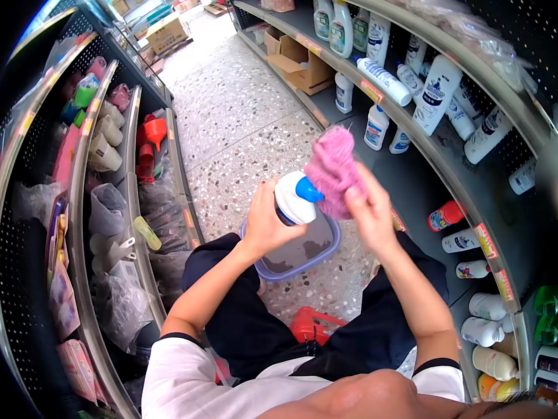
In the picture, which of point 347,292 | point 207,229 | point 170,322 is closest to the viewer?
point 170,322

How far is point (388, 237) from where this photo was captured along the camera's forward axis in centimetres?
24.4

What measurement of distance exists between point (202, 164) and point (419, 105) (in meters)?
1.053

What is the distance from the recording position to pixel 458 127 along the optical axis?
38.9cm

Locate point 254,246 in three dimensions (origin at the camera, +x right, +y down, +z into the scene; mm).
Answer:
(-42, 62, 358)

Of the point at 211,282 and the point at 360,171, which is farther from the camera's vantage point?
the point at 211,282

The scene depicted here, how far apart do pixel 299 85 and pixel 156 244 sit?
0.919 m

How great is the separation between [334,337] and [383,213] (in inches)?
16.22

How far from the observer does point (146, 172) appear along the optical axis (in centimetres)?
104.5

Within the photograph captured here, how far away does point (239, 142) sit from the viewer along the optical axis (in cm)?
111.0

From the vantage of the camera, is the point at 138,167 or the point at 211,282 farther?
the point at 138,167

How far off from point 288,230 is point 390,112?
43.4cm

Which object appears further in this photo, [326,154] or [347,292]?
[347,292]

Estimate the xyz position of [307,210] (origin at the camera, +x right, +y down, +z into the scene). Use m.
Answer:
(0.044, 0.002, 0.333)

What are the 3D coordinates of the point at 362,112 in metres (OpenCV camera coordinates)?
(0.367, -0.439, 0.841)

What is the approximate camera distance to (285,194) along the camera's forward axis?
0.340m

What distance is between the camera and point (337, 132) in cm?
22.6

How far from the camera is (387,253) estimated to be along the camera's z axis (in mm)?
251

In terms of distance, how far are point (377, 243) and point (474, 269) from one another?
57.9 cm

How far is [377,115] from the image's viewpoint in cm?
62.4

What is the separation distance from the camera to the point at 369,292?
46.0 centimetres

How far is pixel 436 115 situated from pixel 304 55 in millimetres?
718

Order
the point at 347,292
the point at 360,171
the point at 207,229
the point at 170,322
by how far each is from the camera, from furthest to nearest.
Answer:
the point at 207,229, the point at 347,292, the point at 170,322, the point at 360,171
